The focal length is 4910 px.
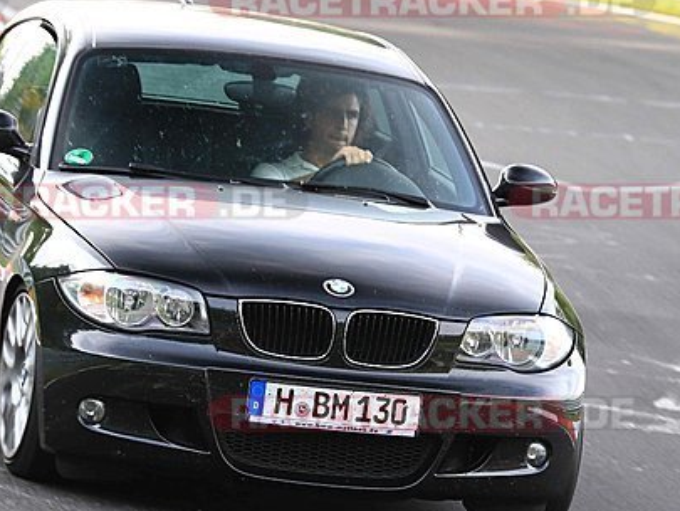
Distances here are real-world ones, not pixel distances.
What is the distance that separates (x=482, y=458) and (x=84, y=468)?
1253mm

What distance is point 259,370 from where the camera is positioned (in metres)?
14.7

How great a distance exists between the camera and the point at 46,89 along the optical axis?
17.6 metres

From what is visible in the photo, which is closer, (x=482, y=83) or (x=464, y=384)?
(x=464, y=384)

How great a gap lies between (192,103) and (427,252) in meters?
1.83

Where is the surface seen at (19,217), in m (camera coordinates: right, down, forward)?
(-1.06, -0.13, 16.27)

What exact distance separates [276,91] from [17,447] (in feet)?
8.42

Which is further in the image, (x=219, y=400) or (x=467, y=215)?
(x=467, y=215)

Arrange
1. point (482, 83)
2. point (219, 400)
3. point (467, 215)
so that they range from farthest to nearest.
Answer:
point (482, 83) → point (467, 215) → point (219, 400)

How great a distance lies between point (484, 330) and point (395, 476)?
0.55 m

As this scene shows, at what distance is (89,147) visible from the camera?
55.6ft

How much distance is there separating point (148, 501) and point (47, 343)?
2.54 feet

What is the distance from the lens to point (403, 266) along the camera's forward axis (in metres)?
15.5

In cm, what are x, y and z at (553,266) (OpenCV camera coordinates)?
(117, 6, 2697)

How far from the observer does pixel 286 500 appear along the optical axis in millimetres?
16070

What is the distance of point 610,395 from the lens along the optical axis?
2077 centimetres

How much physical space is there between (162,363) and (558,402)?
1.47 m

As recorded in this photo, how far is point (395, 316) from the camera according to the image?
15.0 metres

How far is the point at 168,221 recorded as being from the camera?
15652 mm

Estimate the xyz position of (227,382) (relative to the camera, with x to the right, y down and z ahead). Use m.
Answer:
(-0.34, 0.38, 14.67)

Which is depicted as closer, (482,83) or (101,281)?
(101,281)

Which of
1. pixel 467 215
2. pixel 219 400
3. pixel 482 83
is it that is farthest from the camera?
pixel 482 83

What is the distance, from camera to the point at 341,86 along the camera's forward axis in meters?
17.8
